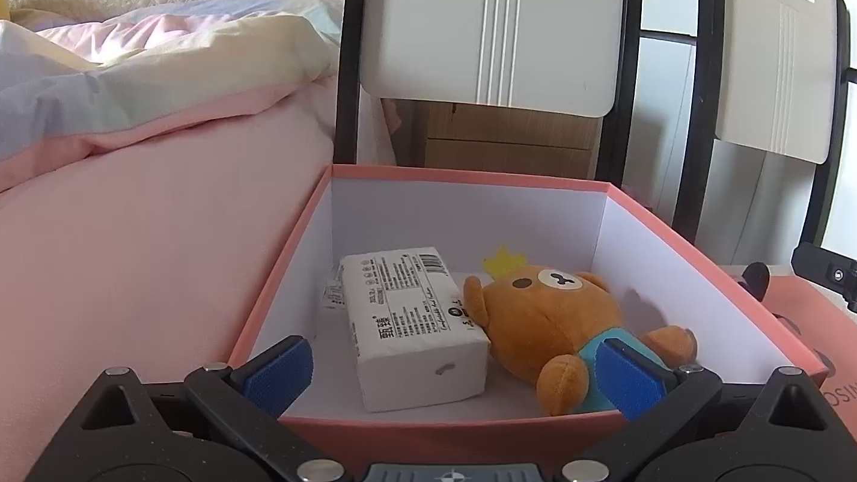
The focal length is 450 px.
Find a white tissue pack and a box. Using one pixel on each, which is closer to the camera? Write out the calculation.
White tissue pack: at (419, 347), depth: about 26.9 cm
Box: at (570, 225), depth: about 46.6 cm
Depths: 26.9 < 46.6
Closer: white tissue pack
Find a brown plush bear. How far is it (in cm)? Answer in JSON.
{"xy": [542, 320], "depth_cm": 28.2}
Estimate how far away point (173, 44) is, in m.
0.316
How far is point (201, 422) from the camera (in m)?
0.081
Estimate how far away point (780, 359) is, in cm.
20.5
